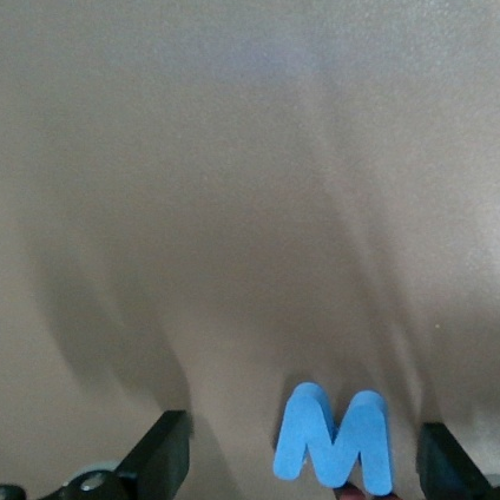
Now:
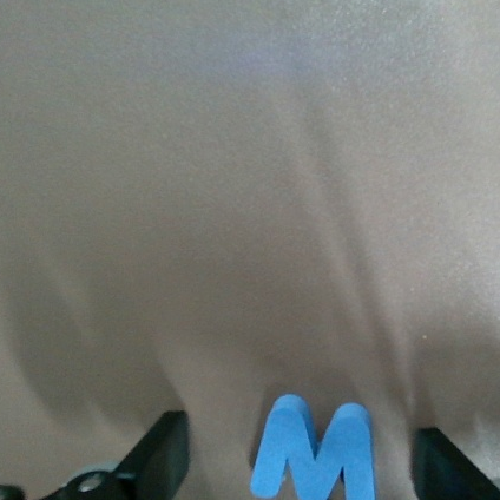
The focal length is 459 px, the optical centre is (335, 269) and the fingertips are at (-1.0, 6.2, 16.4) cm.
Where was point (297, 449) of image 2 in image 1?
[315, 434]
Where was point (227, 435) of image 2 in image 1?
[250, 421]
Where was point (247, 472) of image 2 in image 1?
[270, 455]
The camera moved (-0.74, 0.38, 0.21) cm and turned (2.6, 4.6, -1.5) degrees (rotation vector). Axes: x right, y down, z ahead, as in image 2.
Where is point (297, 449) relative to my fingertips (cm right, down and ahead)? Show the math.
Match in image 1: (315, 434)
Lens distortion: small
Corrected for the turn = (315, 434) rotated by (-2.6, -4.6, 1.5) degrees = (272, 458)
Disparity in x = 272 - 297 = -25 px
Pixels from centre = 272 - 335 = -63 px
Depth = (focal length * move right - pixels from centre * move ahead) / disparity = (459 * (-0.74) - (-63) * 0.21) / (-25) = (-339.66 - (-13.23)) / (-25) = -326.43 / (-25) = 13.1 cm
Right of the camera = (x - centre x) * depth / focal length = (297 - 335) * 13.1 / 459 = -1.1 cm
Down from the camera = (y - centre y) * depth / focal length = (449 - 269) * 13.1 / 459 = 5.1 cm
From the fingertips = (right, down, depth) - fingertips = (-1.1, 5.1, 13.1) - (-1.0, 6.2, 16.4) = (-0.1, -1.1, -3.3) cm
Between the fingers? maybe
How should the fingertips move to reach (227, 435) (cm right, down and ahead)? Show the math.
Match in image 1: (250, 421)
Lens distortion: small
Corrected for the turn = (250, 421) rotated by (-2.6, -4.6, 1.5) degrees = (205, 445)
Disparity in x = 205 - 227 = -22 px
Pixels from centre = 205 - 335 = -130 px
Depth = (focal length * move right - pixels from centre * move ahead) / disparity = (459 * (-0.74) - (-130) * 0.21) / (-22) = (-339.66 - (-27.3)) / (-22) = -312.36 / (-22) = 14.2 cm
Right of the camera = (x - centre x) * depth / focal length = (227 - 335) * 14.2 / 459 = -3.3 cm
Down from the camera = (y - centre y) * depth / focal length = (435 - 269) * 14.2 / 459 = 5.1 cm
From the fingertips = (right, down, depth) - fingertips = (-3.3, 5.1, 14.2) - (-1.0, 6.2, 16.4) = (-2.3, -1.1, -2.2) cm
Between the fingers? maybe
